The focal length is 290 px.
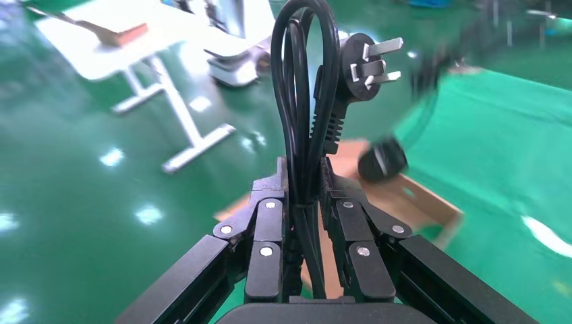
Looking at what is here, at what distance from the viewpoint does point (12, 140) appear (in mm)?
809

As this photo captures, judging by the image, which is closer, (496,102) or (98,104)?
(496,102)

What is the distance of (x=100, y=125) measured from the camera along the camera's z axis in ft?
2.575

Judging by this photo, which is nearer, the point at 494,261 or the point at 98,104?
the point at 494,261

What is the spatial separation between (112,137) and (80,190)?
6.43 inches

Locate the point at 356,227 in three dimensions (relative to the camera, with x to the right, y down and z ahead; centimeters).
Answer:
(2.6, 2.3, 10.9)

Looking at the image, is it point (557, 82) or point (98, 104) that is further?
point (98, 104)

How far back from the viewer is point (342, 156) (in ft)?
1.764

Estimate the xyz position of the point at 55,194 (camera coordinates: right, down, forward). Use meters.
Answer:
(-0.514, 0.064, 0.647)

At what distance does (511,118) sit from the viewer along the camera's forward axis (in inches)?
22.47

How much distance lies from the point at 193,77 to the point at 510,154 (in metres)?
0.788

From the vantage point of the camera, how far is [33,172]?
708 millimetres

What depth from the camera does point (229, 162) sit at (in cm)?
62.2

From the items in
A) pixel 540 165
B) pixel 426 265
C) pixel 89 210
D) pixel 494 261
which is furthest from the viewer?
pixel 89 210

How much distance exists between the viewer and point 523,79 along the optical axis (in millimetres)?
632

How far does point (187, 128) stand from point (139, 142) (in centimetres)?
12.5

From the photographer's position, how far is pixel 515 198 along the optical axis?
468 millimetres

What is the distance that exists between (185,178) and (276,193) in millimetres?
525

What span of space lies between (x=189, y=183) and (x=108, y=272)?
209mm

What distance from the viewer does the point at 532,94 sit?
59.9 cm

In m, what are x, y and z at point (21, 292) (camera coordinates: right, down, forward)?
(-0.462, 0.222, 0.509)

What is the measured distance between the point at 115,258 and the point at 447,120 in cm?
68.9

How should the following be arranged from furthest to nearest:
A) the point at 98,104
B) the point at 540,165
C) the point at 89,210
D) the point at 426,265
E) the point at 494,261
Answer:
the point at 98,104 > the point at 89,210 > the point at 540,165 > the point at 494,261 > the point at 426,265
